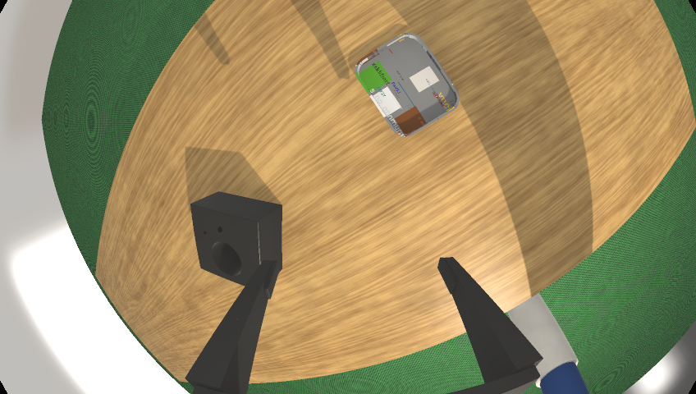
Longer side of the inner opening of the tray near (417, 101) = 3.0 inches
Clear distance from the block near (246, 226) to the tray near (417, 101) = 5.5 inches
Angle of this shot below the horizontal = 69 deg
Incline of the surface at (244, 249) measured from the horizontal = 0 deg
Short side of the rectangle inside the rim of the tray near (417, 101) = 2.5 inches
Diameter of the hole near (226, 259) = 1.7 inches
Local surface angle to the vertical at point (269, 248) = 0 deg
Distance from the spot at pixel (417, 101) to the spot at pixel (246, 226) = 7.6 inches
